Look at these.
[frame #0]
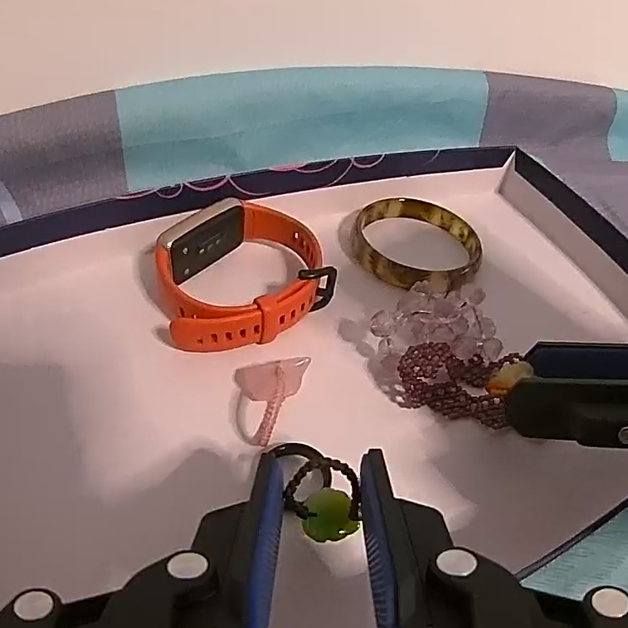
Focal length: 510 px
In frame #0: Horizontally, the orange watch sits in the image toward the left.
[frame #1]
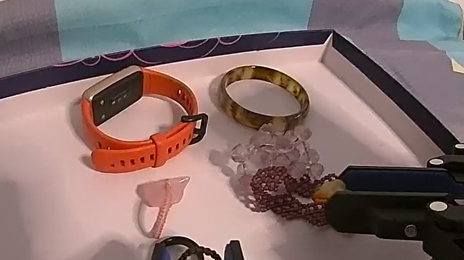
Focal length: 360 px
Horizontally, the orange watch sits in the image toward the left.
